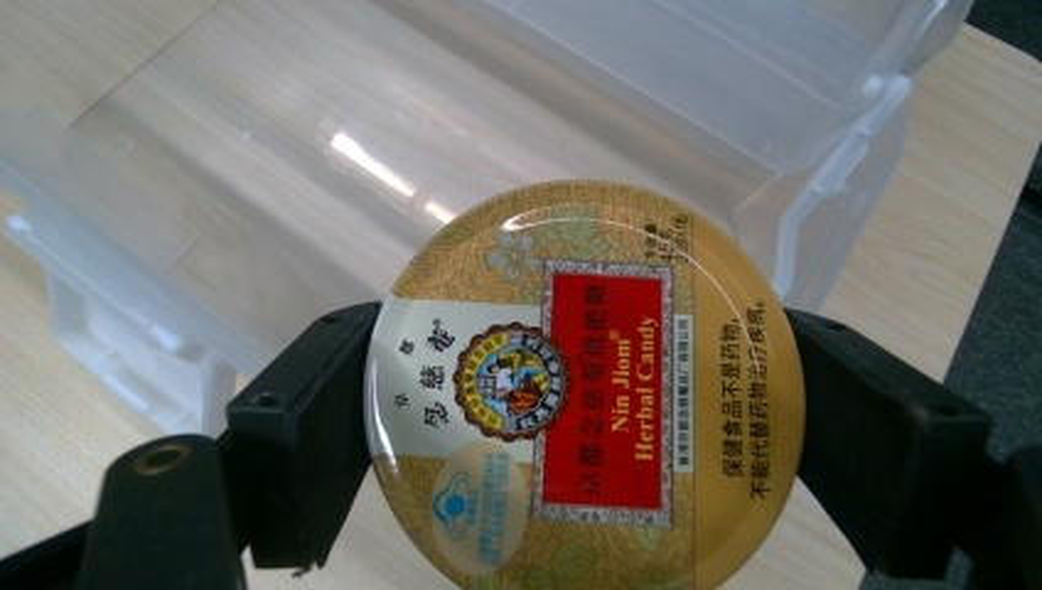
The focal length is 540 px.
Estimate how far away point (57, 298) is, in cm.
16.9
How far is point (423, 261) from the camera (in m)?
0.082
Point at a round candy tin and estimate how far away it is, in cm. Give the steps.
Pixel: (583, 399)
Edge pixels: (367, 384), (802, 384)
Span in the image = 802 - 367 = 435 px
Actual span ~ 6.5 cm
Depth = focal length * actual span / span in the image = 540 * 6.5 / 435 = 8.1 cm
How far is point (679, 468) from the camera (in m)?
0.077
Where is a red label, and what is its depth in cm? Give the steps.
Pixel: (603, 458)
Edge pixels: (601, 505), (613, 277)
Span in the image = sqrt((613 - 601)**2 + (505 - 277)**2) = 228 px
Actual span ~ 3.3 cm
Depth = focal length * actual span / span in the image = 540 * 3.3 / 228 = 7.8 cm
